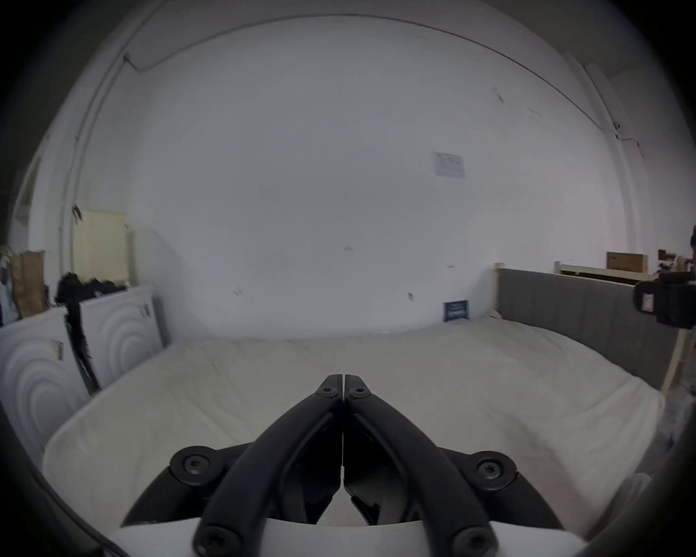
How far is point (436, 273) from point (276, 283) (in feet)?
2.975

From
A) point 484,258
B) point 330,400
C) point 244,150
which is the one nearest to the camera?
point 330,400

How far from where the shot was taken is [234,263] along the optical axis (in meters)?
1.099

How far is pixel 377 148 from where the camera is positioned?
1092 millimetres

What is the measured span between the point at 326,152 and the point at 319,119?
24.4 cm

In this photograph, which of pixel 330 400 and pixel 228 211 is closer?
pixel 330 400

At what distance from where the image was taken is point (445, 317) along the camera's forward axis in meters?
1.210

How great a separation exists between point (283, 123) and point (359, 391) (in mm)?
1414

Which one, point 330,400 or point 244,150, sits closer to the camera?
point 330,400

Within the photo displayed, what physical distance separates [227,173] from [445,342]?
58.17 inches

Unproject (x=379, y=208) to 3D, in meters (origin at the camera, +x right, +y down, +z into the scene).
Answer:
(0.170, -0.382, 1.128)

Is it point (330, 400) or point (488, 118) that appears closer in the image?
point (330, 400)

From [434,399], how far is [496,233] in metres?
1.193

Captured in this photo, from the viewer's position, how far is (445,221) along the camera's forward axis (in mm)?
1163

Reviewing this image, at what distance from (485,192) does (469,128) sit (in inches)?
18.95

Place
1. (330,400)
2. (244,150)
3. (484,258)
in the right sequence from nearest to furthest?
1. (330,400)
2. (244,150)
3. (484,258)

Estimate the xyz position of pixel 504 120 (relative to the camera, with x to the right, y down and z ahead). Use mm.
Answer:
(1263, -1282, 1118)

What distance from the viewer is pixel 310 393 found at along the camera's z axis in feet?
1.974

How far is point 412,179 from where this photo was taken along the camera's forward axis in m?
1.125

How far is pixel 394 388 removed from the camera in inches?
23.88

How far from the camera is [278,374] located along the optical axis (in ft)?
2.318

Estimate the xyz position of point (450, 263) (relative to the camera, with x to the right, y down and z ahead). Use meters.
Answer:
(0.610, -0.089, 1.189)

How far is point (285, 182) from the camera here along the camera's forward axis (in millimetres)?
1077
